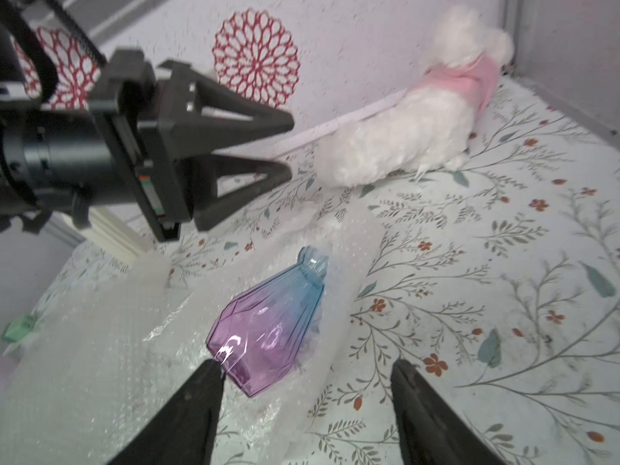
The depth of the spot at (545, 347) is 0.226 m.
Seen from the camera, the spot at (435, 145) lies at a depth of 0.327 m.
The spot at (400, 139) sits 0.296 m from the camera.
From where the picture was taken, the spot at (205, 366) is about 0.088 m away.
Along the camera's viewing axis, the spot at (406, 338) is 0.270 m out.
The spot at (366, 299) lies at roughly 0.311 m from the camera.
The distance separating the spot at (545, 347) and the spot at (265, 414) is roughly 0.268 m.
Judging by eye, the spot at (265, 414) is 0.278 m from the camera.
